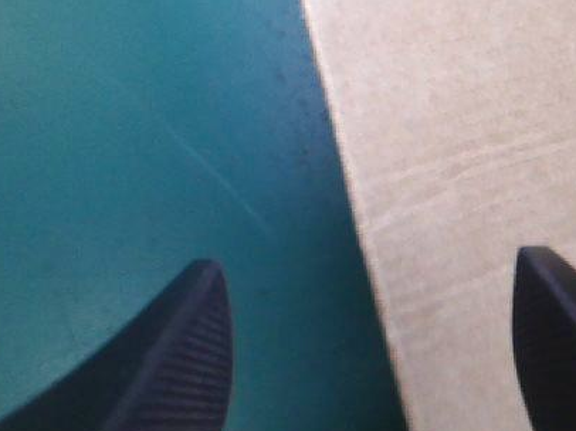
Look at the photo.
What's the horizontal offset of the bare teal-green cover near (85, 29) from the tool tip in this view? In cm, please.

left by 10.7 cm

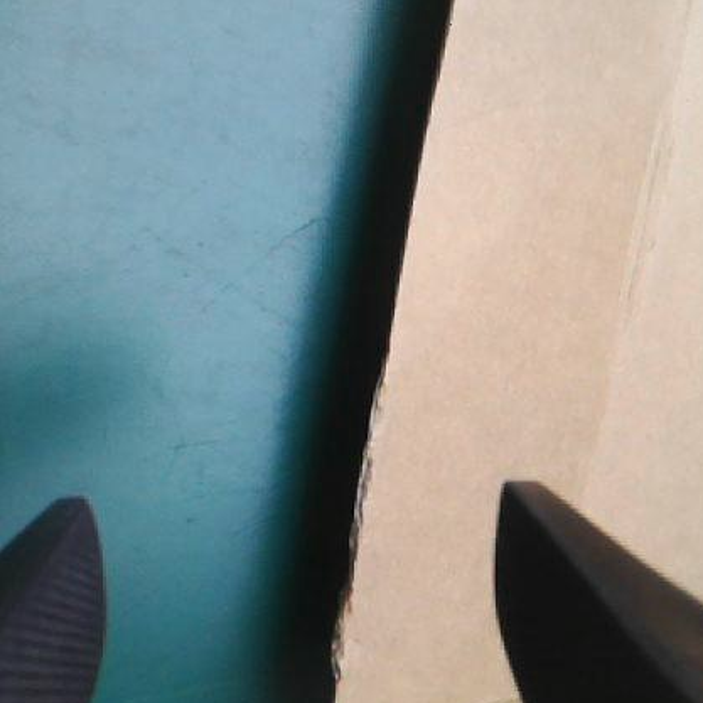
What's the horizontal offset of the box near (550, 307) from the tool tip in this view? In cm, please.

right by 7.7 cm

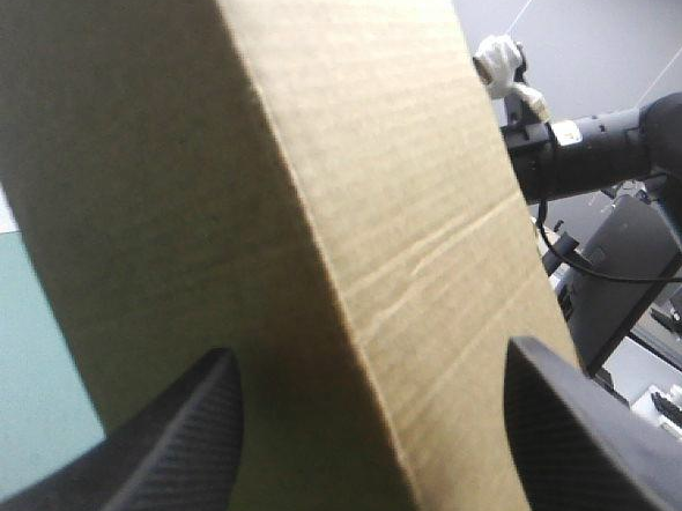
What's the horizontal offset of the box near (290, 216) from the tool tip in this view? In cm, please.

left by 1.6 cm

